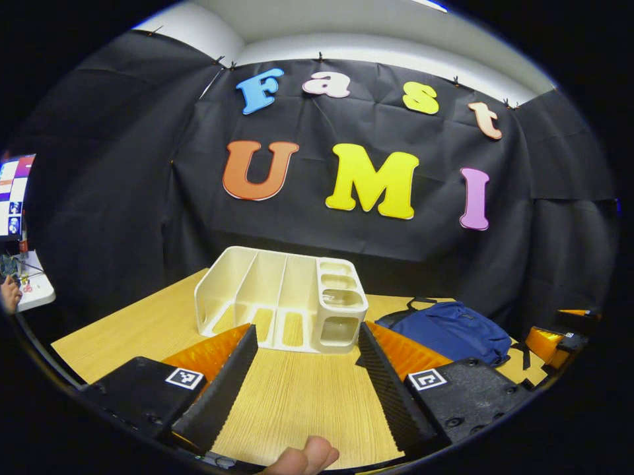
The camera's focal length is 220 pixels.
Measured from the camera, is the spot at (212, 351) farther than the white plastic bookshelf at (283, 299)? No.
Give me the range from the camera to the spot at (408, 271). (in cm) ~77.5 cm.
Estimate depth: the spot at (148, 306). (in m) ~0.392 m.
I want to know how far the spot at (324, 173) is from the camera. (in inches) ~30.4 in.
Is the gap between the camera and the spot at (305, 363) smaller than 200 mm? No.
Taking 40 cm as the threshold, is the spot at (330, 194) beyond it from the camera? Yes.
